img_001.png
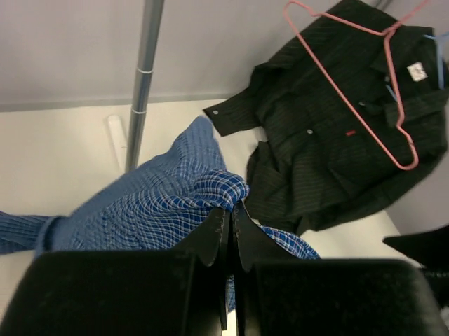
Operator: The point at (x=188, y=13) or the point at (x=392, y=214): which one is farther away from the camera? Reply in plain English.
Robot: When the point at (x=188, y=13) and the point at (x=392, y=214) are compared by camera distance, the farther is the point at (x=392, y=214).
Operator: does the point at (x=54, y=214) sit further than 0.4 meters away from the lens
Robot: Yes
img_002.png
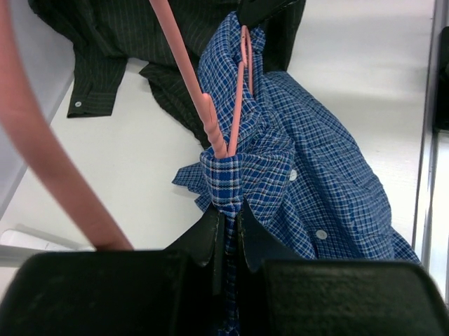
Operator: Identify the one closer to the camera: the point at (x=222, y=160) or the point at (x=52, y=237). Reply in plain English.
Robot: Between the point at (x=222, y=160) and the point at (x=52, y=237), the one more in the foreground is the point at (x=222, y=160).
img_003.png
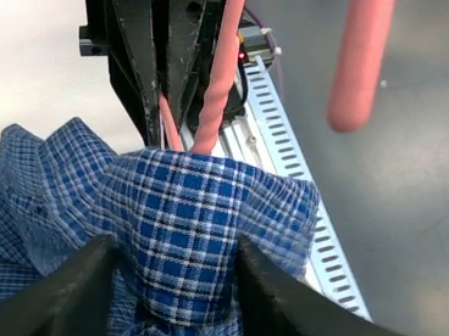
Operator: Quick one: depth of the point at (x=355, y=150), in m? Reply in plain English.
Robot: From where the picture was taken, the point at (x=355, y=150) is about 0.575 meters away.
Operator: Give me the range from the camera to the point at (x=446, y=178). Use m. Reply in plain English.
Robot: In this image, the depth of the point at (x=446, y=178) is roughly 0.584 meters.
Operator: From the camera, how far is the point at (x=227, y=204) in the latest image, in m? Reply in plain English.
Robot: The point at (x=227, y=204) in the latest image appears at a camera distance of 0.132 meters.
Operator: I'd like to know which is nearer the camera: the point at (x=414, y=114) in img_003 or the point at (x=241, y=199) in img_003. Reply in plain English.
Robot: Of the point at (x=414, y=114) in img_003 and the point at (x=241, y=199) in img_003, the shallower in depth is the point at (x=241, y=199) in img_003.
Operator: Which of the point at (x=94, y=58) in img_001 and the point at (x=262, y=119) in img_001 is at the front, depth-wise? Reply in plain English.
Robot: The point at (x=94, y=58) in img_001 and the point at (x=262, y=119) in img_001 differ in depth, and the closer of them is the point at (x=94, y=58) in img_001.
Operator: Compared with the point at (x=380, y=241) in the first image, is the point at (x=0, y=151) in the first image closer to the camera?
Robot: Yes
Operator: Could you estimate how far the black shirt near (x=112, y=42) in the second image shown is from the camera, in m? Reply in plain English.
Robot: The black shirt near (x=112, y=42) in the second image shown lies at roughly 0.545 meters from the camera.
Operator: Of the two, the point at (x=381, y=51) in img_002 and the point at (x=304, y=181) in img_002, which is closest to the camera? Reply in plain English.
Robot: Weighing the point at (x=381, y=51) in img_002 against the point at (x=304, y=181) in img_002 for camera distance, the nearer is the point at (x=304, y=181) in img_002.
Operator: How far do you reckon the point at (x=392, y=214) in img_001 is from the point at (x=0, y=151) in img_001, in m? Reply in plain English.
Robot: From the point at (x=392, y=214) in img_001 to the point at (x=0, y=151) in img_001 it is 1.039 meters.
